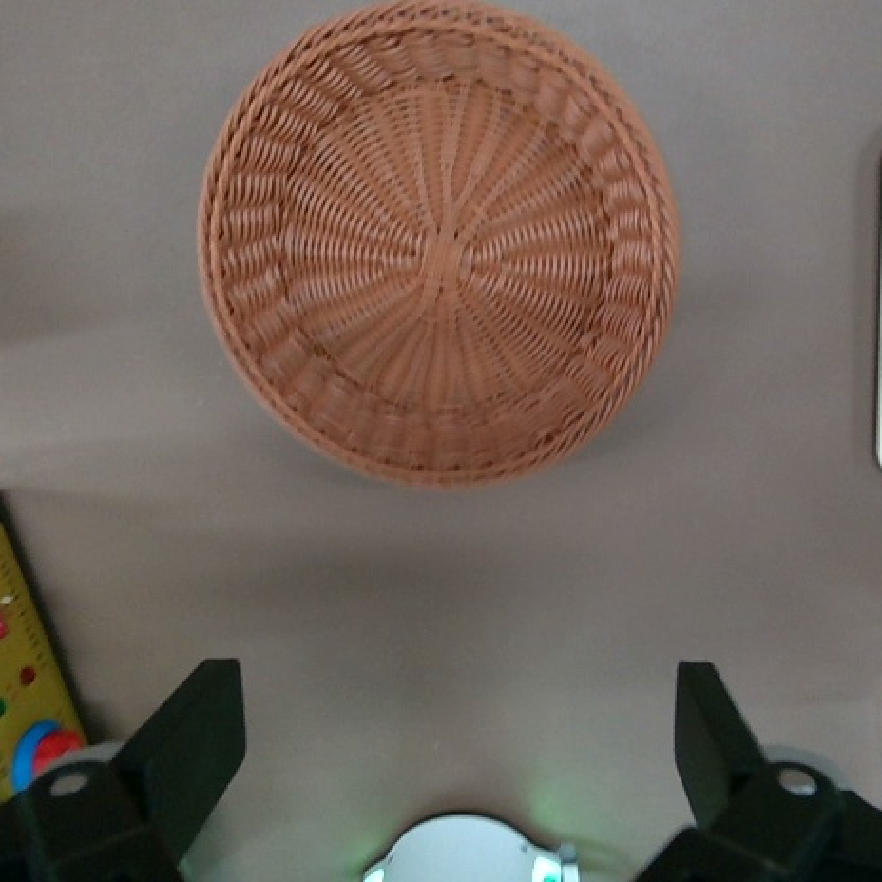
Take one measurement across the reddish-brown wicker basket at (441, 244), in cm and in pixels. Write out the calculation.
Actual size: about 28.6 cm
Edges: (200, 242), (677, 242)
Size in the image = 677 - 200 = 477 px
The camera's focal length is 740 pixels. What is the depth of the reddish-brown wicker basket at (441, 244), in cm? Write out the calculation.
Depth = focal length * actual size / size in the image = 740 * 28.6 / 477 = 44.4 cm
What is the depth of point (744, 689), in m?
0.63
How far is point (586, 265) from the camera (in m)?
0.49
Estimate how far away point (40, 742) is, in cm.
57.0
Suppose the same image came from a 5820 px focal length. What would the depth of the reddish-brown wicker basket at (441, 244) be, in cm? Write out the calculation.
Depth = focal length * actual size / size in the image = 5820 * 28.6 / 477 = 349.0 cm
